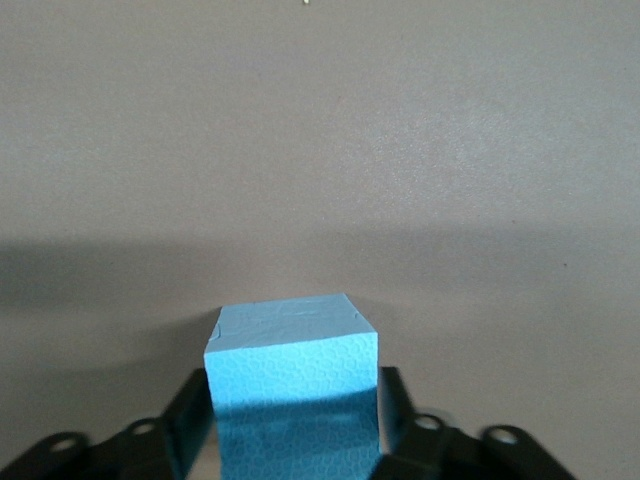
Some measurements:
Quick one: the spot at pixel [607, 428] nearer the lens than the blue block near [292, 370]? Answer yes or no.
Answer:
no
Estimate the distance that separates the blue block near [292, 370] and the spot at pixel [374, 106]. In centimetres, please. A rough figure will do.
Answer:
The estimated distance from the spot at pixel [374, 106] to the blue block near [292, 370] is 12cm.
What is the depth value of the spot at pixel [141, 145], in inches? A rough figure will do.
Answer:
The distance between the lens and the spot at pixel [141, 145] is 7in.
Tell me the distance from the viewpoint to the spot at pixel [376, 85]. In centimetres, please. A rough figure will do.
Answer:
Seen from the camera, the spot at pixel [376, 85] lies at a depth of 18cm.
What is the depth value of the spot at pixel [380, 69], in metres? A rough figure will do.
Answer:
The z-distance from the camera to the spot at pixel [380, 69] is 0.18m.
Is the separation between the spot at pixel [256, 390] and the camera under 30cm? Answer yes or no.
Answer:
yes
